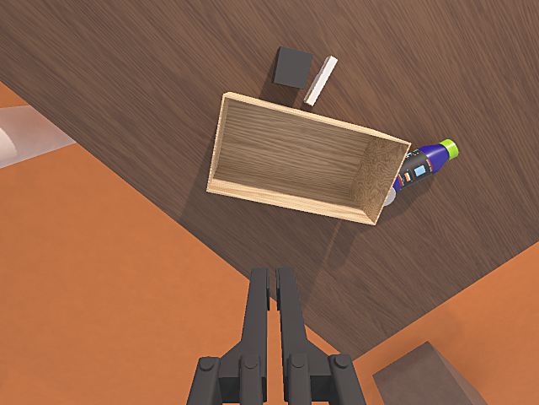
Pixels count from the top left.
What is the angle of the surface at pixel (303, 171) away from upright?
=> 90 degrees
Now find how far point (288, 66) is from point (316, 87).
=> 49 mm
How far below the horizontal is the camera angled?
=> 66 degrees
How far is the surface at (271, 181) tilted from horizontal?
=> 89 degrees
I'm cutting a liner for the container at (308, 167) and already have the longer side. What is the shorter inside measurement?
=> 107 mm
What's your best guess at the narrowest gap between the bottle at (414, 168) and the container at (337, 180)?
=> 23 mm
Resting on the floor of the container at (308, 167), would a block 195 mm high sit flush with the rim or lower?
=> no
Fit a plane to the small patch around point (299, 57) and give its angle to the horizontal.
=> 0 degrees
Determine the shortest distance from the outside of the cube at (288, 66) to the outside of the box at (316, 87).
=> 12 mm
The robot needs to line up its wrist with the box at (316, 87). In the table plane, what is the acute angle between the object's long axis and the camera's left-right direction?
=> 62 degrees
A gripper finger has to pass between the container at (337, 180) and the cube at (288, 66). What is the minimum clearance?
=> 25 mm
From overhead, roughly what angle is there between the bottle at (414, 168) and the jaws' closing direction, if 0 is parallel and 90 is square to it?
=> 27 degrees
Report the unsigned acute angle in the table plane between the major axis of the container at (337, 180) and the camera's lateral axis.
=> 14 degrees
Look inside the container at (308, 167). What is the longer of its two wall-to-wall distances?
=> 219 mm
